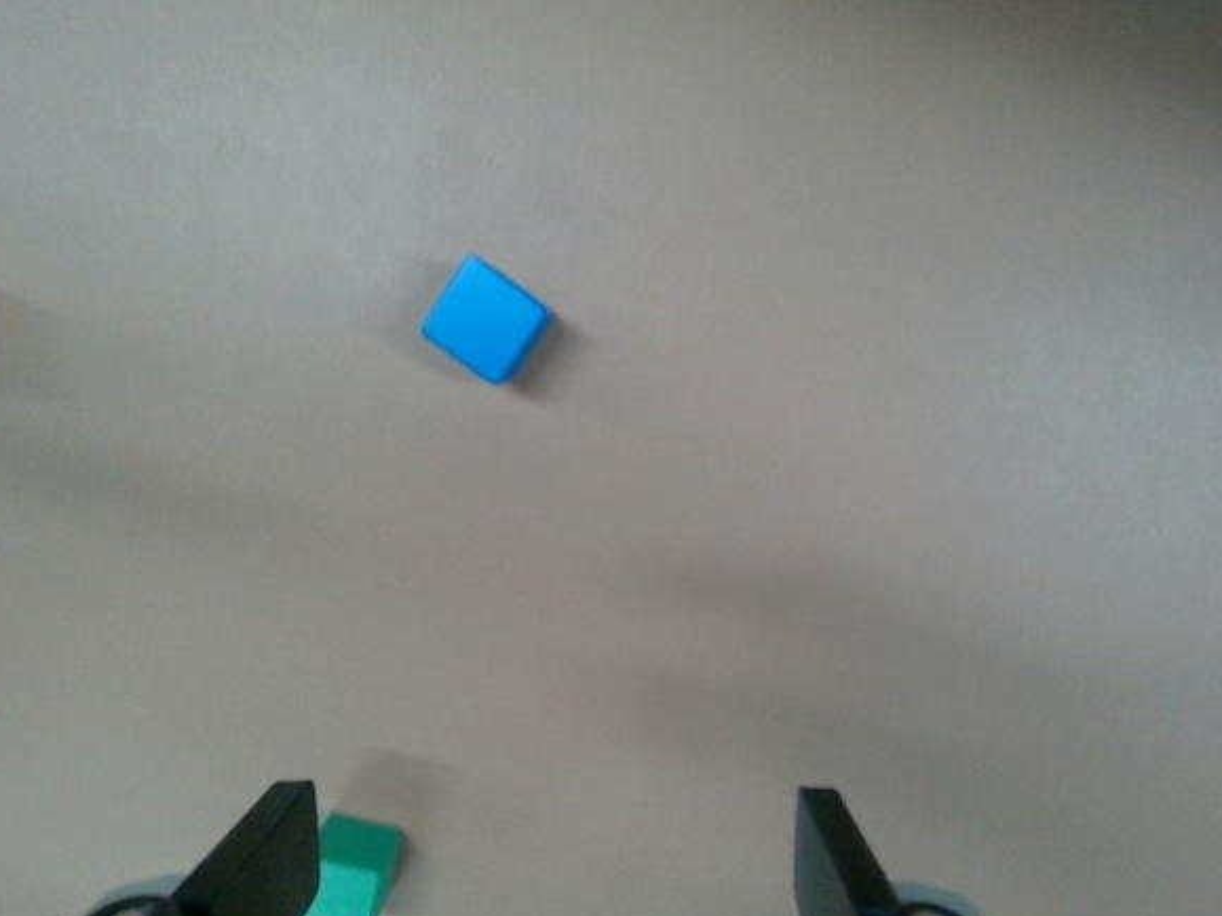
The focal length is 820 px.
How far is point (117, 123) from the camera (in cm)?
45.1
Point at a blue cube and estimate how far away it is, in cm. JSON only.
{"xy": [486, 321], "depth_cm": 42.3}
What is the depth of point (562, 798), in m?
0.530
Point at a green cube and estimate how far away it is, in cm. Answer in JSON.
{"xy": [351, 874], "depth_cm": 48.6}
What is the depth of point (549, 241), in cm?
46.1
